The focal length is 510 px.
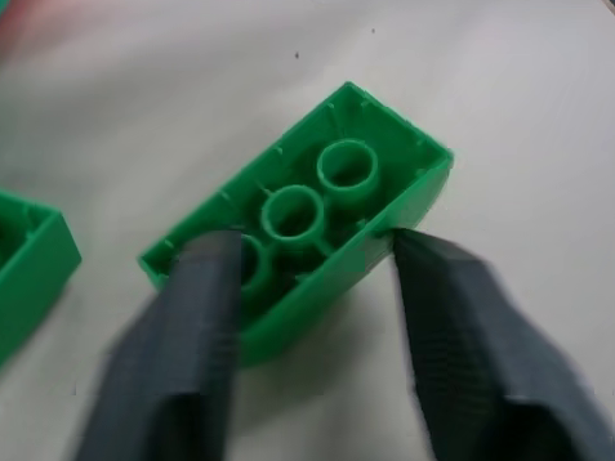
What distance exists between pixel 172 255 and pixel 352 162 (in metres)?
0.041

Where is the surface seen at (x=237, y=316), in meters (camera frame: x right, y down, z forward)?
(-0.011, 0.014, 0.083)

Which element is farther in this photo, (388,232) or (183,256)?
(388,232)

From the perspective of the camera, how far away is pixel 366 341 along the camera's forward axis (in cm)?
11.0

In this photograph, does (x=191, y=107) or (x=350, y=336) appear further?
(x=191, y=107)

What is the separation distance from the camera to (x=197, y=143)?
0.142 metres

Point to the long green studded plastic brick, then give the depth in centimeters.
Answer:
[303,218], 10.3 centimeters

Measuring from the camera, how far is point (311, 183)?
0.356ft

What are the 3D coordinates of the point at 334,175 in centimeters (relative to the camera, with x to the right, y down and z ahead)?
(0.5, -1.1, 10.5)

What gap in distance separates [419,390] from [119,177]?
0.308 feet

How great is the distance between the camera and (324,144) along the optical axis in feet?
0.362

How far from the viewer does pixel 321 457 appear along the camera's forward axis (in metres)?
0.094

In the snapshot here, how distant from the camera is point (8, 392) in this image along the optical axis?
10.2cm

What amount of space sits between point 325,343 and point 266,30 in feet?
0.378

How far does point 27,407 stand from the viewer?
100 mm

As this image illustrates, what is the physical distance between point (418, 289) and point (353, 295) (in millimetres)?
32

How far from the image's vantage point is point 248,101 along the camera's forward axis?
0.502 feet
